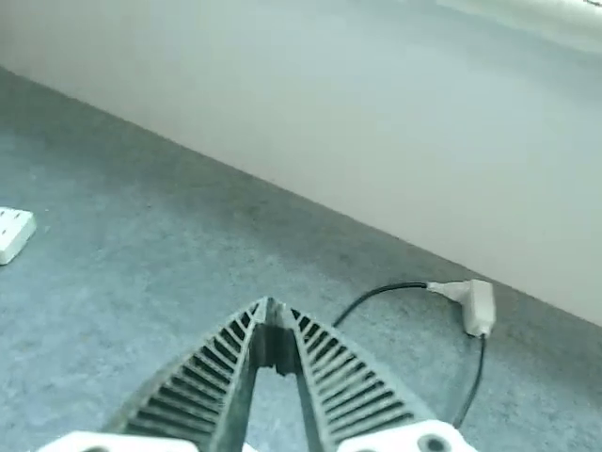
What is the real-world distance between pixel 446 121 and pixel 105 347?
0.343 meters

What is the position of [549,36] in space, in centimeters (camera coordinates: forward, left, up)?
(31.2, -17.4, 14.0)

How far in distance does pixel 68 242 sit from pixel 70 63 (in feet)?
0.922

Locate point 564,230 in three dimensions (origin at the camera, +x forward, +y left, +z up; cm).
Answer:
(40.6, -24.1, -0.3)

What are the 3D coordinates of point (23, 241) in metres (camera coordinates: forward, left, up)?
(0.367, 0.250, -0.013)

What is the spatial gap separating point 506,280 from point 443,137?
0.569 feet

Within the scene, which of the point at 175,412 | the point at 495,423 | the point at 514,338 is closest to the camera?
the point at 175,412

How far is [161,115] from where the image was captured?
522 millimetres

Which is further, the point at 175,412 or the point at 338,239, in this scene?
the point at 338,239

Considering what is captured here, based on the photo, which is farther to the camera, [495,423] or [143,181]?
[143,181]

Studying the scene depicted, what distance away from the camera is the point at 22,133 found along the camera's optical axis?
19.37 inches

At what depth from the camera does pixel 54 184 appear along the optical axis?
0.437 m

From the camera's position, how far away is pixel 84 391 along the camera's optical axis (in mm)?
285

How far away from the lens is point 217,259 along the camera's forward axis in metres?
0.406

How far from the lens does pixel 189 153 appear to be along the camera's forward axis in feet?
1.759

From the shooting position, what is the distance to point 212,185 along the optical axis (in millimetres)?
493

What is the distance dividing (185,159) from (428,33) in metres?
0.312

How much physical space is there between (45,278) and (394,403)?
1.152ft

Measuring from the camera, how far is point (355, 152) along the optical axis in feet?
1.459

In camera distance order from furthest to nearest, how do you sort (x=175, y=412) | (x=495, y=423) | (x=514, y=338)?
(x=514, y=338)
(x=495, y=423)
(x=175, y=412)

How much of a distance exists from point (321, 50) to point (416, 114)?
0.108m

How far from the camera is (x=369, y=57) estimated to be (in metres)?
0.390
